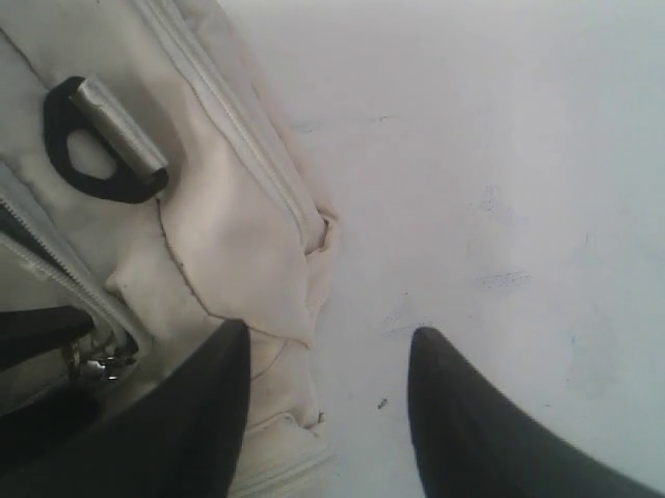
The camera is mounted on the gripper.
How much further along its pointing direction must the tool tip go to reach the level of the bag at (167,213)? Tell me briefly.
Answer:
About 7 cm, forward only.
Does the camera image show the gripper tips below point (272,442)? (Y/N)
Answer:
N.
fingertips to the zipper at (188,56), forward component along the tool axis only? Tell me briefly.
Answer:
About 9 cm along the axis.
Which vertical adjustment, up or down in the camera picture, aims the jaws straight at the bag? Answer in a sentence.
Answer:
I'd say up.
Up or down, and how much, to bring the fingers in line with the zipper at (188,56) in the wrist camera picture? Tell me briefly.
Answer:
Estimate: 7 cm up.
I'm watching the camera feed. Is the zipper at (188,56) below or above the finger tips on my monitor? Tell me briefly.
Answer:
The zipper at (188,56) appears above the finger tips in the photo.
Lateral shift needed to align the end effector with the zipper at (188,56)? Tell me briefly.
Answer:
Something like 5 cm to the left.
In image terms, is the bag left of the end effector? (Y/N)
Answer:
Y
